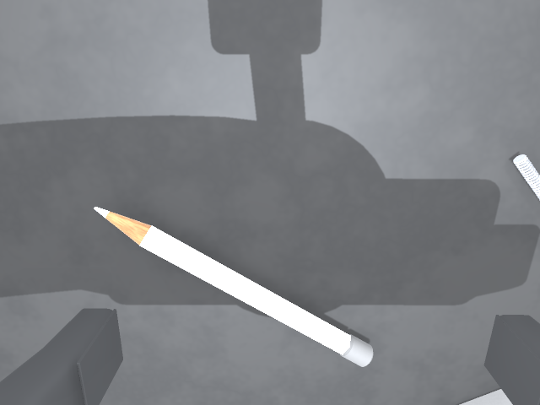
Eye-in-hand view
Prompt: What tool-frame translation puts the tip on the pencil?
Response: 2.0 cm left, 0.4 cm up and 1.9 cm forward in the gripper frame.

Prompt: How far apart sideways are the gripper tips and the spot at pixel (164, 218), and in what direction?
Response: Estimate: 4.6 cm left.

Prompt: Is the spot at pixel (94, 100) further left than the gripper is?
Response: yes

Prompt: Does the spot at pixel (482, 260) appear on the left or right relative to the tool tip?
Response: The spot at pixel (482, 260)? right.

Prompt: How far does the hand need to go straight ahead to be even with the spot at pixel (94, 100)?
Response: 2.5 cm along the approach axis.

